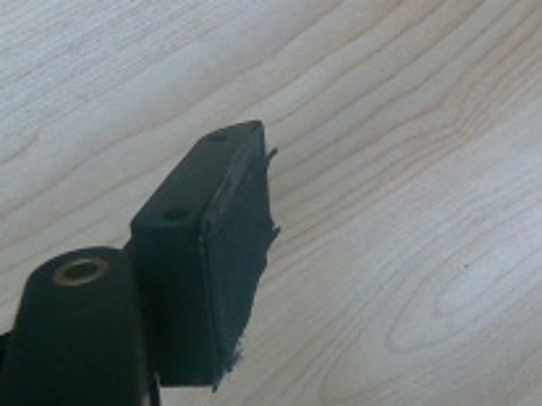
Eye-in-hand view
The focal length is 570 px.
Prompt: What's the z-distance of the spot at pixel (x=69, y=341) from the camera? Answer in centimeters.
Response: 6.8 centimeters

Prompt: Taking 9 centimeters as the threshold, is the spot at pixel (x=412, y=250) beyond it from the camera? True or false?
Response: True

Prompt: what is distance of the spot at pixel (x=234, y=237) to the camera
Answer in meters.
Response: 0.091 meters

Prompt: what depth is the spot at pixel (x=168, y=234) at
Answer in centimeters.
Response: 8.0 centimeters

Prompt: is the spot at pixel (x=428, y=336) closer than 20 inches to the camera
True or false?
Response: True

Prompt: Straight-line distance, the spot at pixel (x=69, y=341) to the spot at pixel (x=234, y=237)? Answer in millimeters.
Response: 30 millimeters

